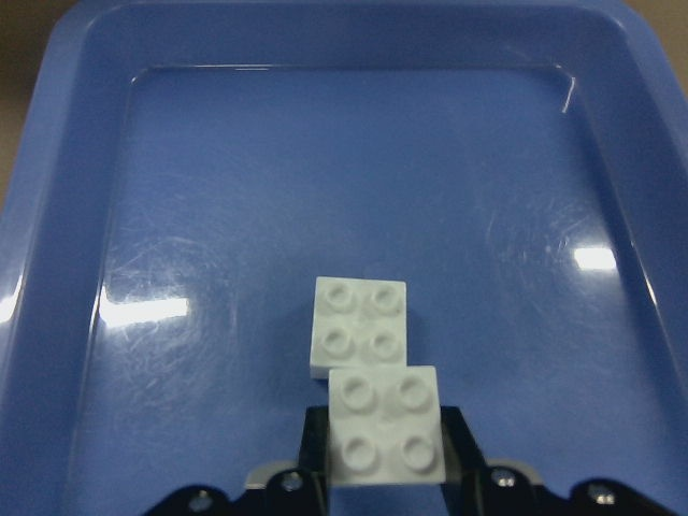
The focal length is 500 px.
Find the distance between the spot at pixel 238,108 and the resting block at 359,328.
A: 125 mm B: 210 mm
A
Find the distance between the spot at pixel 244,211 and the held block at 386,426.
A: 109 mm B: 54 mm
A
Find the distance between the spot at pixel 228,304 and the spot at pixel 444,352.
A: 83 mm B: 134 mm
A
